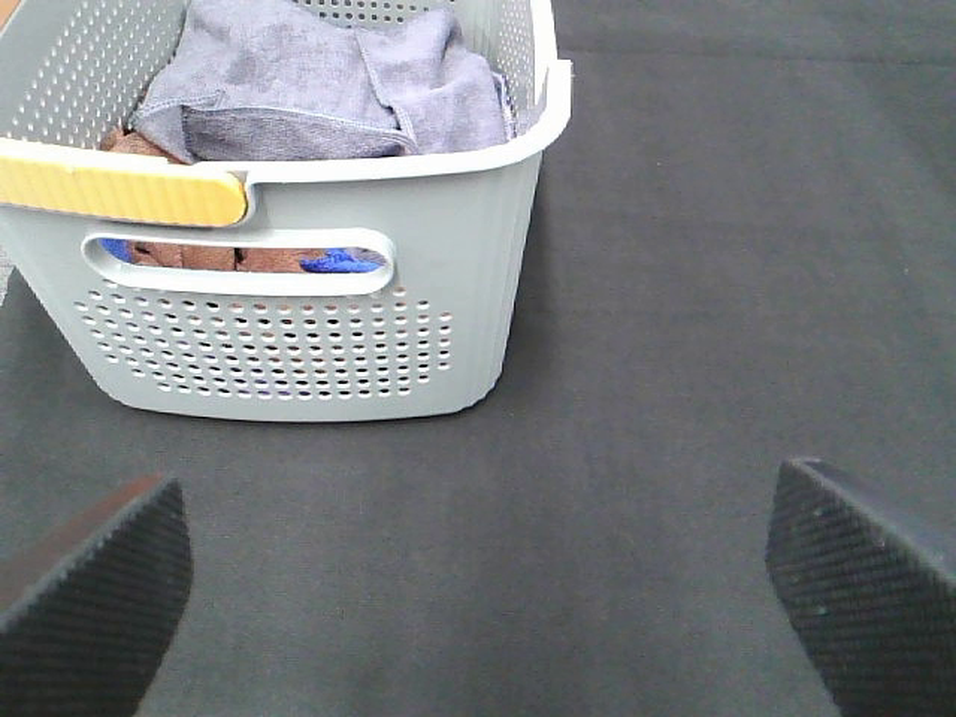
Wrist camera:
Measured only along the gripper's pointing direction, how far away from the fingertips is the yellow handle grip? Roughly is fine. 16 cm
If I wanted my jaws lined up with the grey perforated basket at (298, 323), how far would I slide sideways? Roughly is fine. left by 8 cm
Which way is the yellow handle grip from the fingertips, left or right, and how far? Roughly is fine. left by 12 cm
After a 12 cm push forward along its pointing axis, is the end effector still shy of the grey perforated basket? yes
